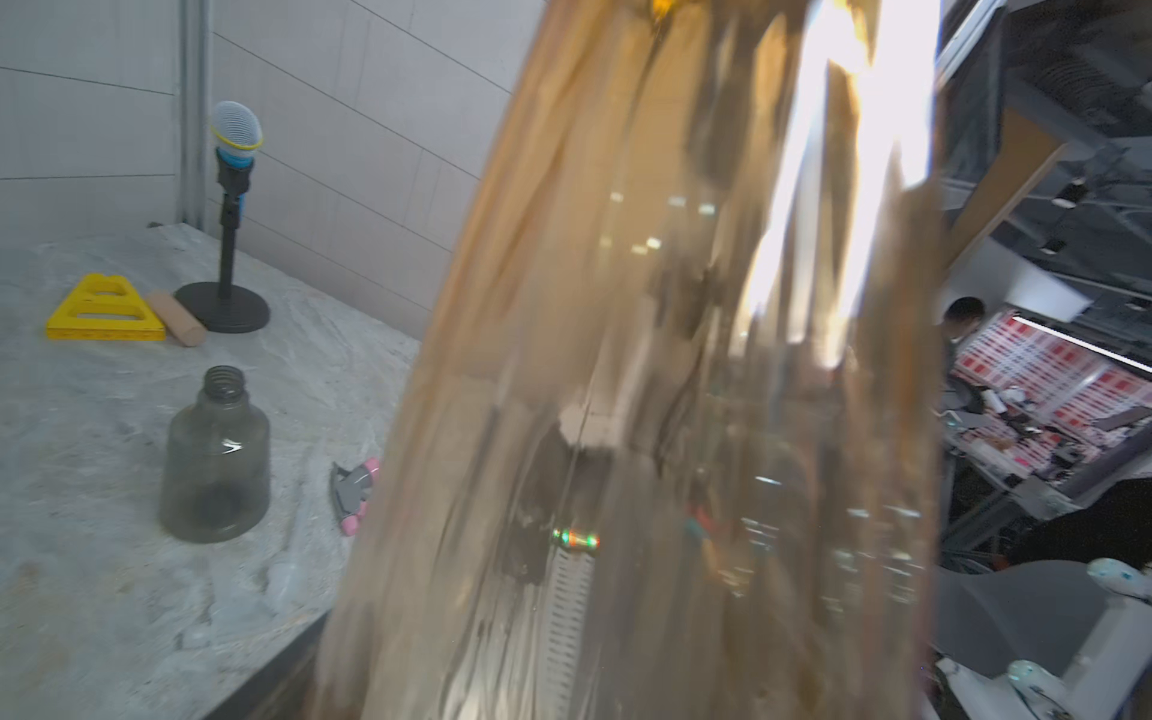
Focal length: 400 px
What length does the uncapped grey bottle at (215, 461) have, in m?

About 0.155m.

